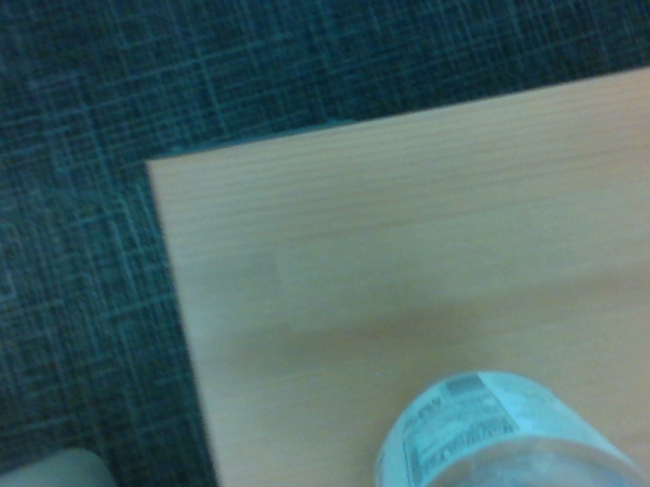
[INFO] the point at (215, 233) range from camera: 31.9 centimeters
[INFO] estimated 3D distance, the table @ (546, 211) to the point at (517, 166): 1.9 centimeters
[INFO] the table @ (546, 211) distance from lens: 32.2 centimeters
